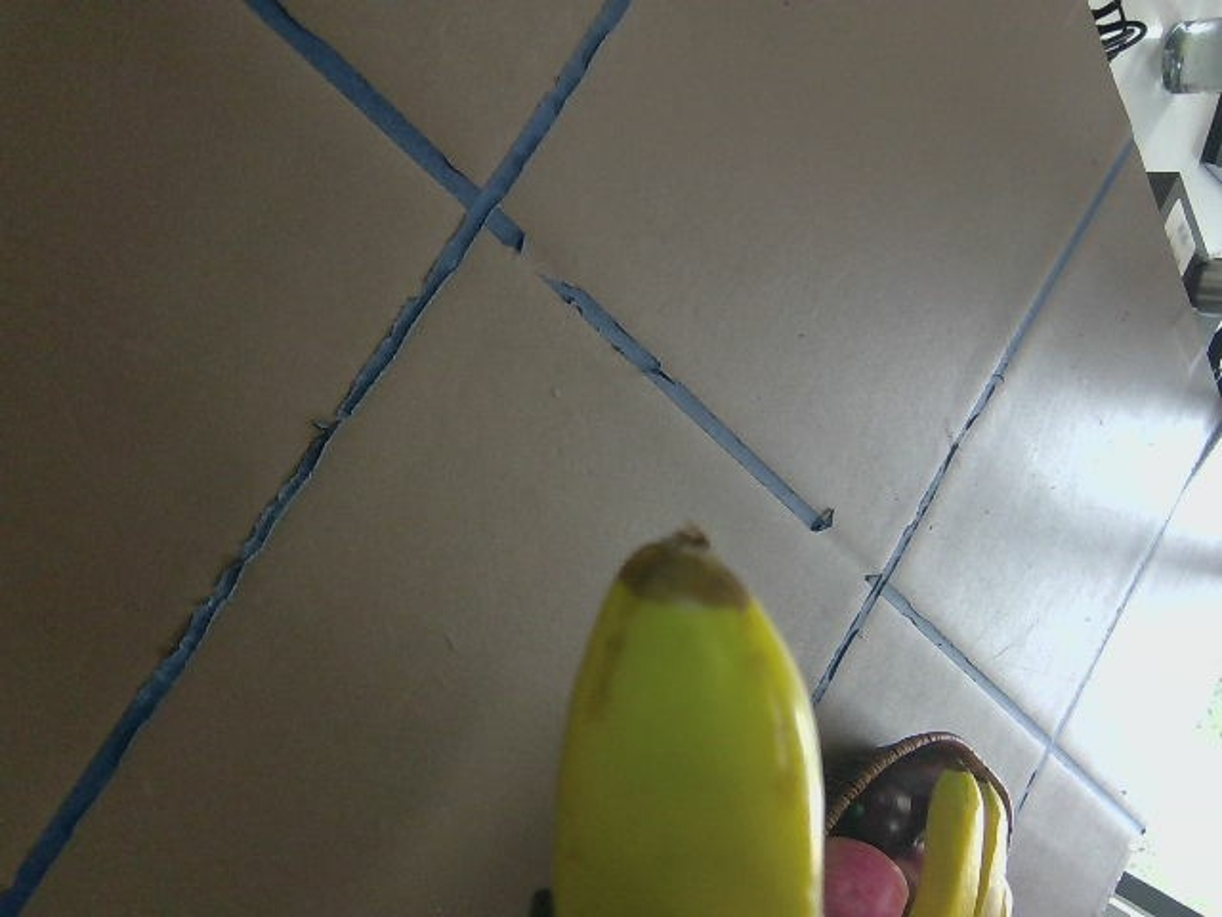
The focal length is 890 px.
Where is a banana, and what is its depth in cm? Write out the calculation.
Position in the image: (948, 887)
Opposite edges: (927, 841), (979, 851)
Span in the image = √((979 − 927)² + (851 − 841)²) = 53 px
Real span ≈ 3.3 cm
Depth = focal length × real span ÷ span in the image = 890 × 3.3 ÷ 53 = 55.4 cm
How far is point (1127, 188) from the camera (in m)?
0.687
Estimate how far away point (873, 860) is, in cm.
57.9
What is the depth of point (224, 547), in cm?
33.8
